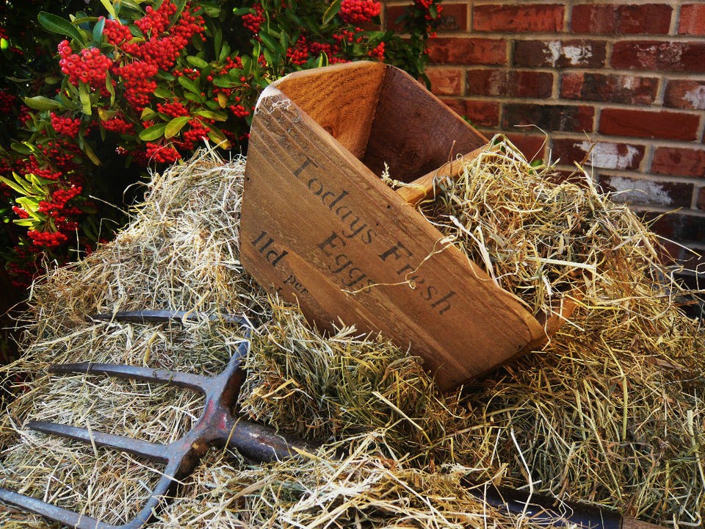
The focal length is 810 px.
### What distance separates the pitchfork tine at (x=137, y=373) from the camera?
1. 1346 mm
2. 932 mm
2

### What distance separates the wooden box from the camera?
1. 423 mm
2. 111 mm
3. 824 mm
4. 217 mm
3

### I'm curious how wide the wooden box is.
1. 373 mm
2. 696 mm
1

